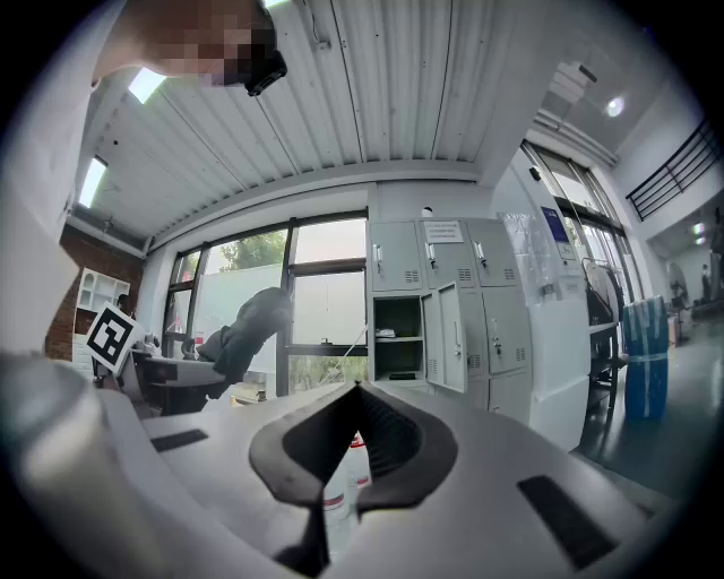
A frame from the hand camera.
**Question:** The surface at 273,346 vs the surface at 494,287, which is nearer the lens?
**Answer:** surface at 494,287

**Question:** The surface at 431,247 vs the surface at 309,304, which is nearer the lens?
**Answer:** surface at 431,247

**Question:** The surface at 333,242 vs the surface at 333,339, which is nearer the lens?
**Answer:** surface at 333,339

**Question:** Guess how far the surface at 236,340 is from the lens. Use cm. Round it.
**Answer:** 20

